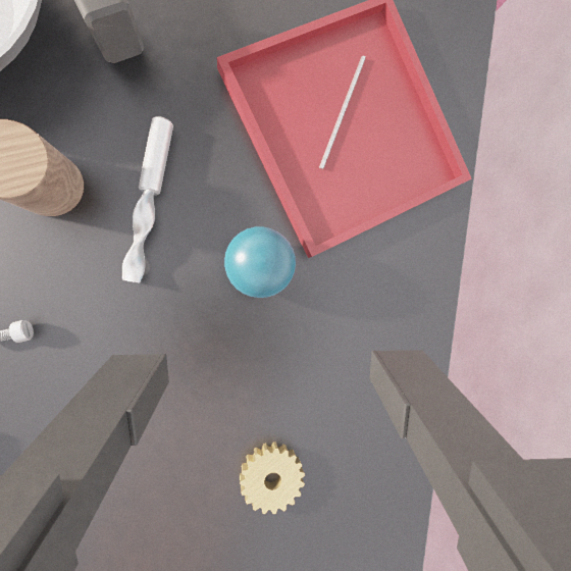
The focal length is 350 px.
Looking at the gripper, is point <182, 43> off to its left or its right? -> left
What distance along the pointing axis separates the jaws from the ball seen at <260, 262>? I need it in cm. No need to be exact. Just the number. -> 8
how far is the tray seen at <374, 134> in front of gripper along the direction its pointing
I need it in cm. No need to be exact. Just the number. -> 15
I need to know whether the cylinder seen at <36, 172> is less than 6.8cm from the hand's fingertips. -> No.
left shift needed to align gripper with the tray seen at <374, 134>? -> No.
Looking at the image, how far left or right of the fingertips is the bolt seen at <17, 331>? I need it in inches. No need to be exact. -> 5 left
